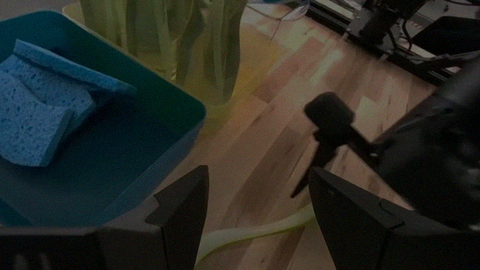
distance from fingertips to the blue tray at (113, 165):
22 cm.
